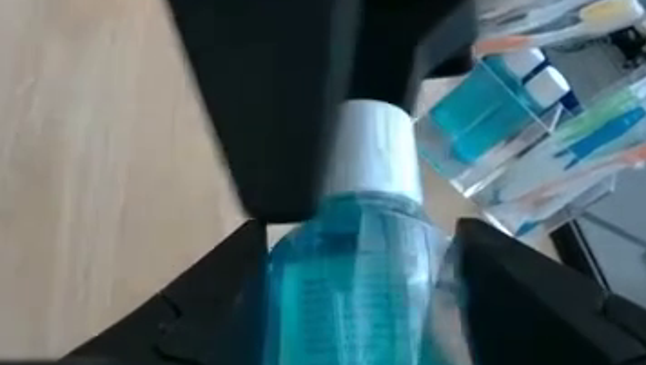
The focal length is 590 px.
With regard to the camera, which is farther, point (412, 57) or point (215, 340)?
point (412, 57)

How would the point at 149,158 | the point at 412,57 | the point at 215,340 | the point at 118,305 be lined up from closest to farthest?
the point at 215,340 → the point at 412,57 → the point at 118,305 → the point at 149,158

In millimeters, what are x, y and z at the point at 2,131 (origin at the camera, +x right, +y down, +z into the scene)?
(-128, -20, 228)

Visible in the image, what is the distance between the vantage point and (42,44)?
0.874 feet

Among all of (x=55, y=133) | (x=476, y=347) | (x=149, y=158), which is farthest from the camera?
(x=149, y=158)

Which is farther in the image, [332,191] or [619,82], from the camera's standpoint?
[619,82]

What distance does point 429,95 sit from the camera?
17.22 inches

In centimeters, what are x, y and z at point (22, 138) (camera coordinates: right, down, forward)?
(-12.2, -1.8, 23.2)

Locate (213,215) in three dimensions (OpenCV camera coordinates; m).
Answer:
(-0.052, 0.015, 0.273)

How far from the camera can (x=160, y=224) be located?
9.86 inches

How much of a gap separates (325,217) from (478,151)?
0.353m

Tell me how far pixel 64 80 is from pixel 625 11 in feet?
1.035

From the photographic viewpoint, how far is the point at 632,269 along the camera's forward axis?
288.7 centimetres

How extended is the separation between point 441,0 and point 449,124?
29.8cm

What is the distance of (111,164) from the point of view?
253mm

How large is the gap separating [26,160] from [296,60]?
0.185m

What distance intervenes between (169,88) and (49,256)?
0.402 ft

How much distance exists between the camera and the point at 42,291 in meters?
0.203

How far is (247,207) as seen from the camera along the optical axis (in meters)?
0.085

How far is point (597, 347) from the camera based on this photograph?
63 mm

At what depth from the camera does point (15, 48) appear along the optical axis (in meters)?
0.256

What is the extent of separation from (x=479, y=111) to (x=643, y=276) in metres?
2.901

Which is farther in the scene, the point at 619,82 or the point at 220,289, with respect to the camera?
the point at 619,82
